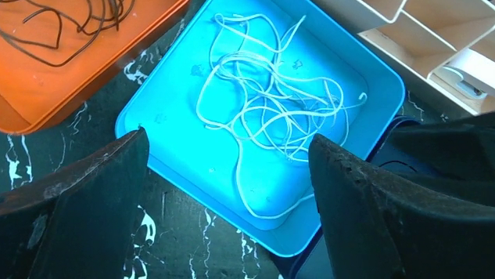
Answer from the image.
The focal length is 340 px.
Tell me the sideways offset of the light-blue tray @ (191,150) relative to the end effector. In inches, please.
The lateral shift required before the jaws line up with the light-blue tray @ (191,150) is 1.3 in left.
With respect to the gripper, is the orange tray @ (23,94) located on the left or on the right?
The orange tray @ (23,94) lies to the gripper's left.
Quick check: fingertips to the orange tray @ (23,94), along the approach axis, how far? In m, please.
Counting only the direction the gripper points, the orange tray @ (23,94) is ahead of the jaw tips by 0.102 m.
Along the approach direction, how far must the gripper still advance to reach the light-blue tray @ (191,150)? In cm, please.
Counting only the direction the gripper points, the light-blue tray @ (191,150) is ahead of the jaw tips by 7.9 cm.
